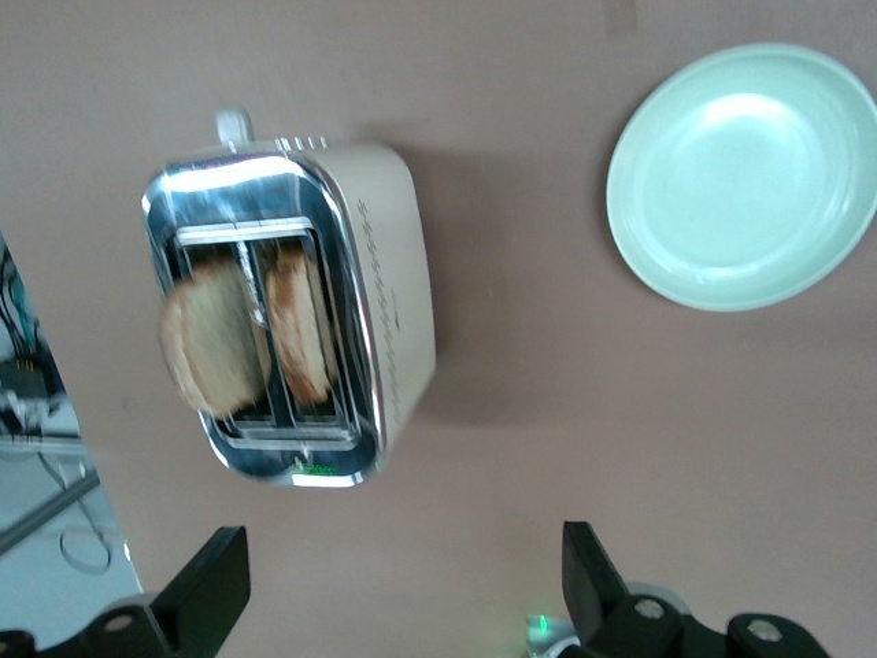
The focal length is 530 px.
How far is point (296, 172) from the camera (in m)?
0.32
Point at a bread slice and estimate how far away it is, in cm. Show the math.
Position in the image: (217, 357)
Edges: (190, 280), (238, 410)
Size in the image = √((238 − 190)² + (410 − 280)²) = 139 px
True size ≈ 9.8 cm
Depth = focal length × true size ÷ size in the image = 530 × 9.8 ÷ 139 = 37.4 cm
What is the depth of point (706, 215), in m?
0.44
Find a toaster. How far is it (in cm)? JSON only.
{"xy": [241, 199], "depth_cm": 33.4}
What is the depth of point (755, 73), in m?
0.39
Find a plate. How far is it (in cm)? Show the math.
Position in the image: (742, 184)
Edges: (742, 47), (742, 309)
Size in the image = 309 − 47 = 262 px
True size ≈ 20.3 cm
Depth = focal length × true size ÷ size in the image = 530 × 20.3 ÷ 262 = 41.1 cm
